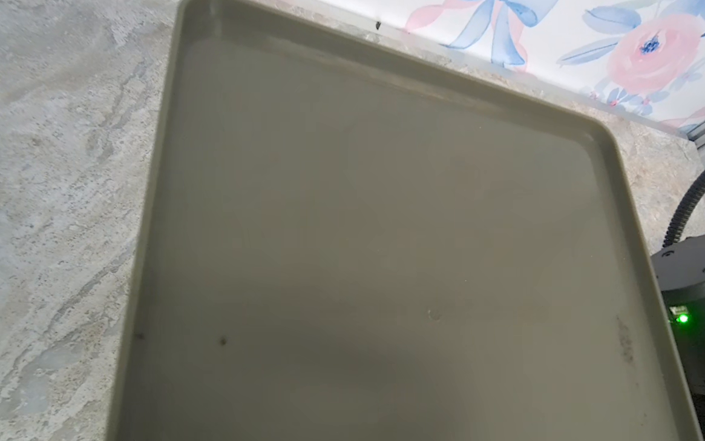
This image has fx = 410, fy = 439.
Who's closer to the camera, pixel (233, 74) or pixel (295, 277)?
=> Pixel (295, 277) is the nearer one.
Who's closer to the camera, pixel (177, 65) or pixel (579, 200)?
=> Pixel (177, 65) is the nearer one.
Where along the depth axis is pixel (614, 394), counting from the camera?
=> Pixel (614, 394) sits about 139 mm away.
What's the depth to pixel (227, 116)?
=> 139 mm or so.
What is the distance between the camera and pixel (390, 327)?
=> Estimated at 125 mm.
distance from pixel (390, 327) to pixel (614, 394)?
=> Just about 96 mm.
